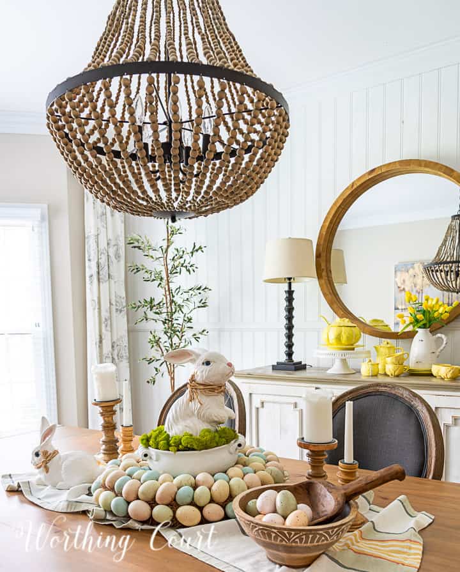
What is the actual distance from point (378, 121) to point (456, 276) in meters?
1.01

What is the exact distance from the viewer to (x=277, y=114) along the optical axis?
4.09 feet

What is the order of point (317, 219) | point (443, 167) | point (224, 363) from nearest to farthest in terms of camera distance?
point (224, 363) → point (443, 167) → point (317, 219)

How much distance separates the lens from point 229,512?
45.3 inches

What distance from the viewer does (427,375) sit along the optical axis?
106 inches

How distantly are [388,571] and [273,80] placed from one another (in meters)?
3.01

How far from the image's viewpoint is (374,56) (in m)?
3.02

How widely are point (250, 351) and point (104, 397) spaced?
2150 millimetres

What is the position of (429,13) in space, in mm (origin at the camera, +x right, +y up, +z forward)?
(947, 1291, 2561)

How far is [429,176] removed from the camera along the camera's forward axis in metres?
2.93

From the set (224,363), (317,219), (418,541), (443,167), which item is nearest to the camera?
(418,541)

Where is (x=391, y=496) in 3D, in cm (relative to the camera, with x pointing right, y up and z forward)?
(39, -51, 131)

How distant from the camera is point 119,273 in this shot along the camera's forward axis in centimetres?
414

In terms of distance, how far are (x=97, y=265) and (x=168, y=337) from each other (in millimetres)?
805

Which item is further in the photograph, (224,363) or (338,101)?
(338,101)

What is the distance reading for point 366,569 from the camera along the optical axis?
934 mm

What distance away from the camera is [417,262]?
2959 millimetres

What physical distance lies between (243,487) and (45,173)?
10.6 ft

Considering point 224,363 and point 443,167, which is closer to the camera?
point 224,363

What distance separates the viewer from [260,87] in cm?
116

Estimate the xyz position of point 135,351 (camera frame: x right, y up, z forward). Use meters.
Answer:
(-0.75, -0.52, 4.29)

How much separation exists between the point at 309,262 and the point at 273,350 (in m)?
0.74

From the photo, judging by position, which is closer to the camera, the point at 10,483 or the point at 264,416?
the point at 10,483
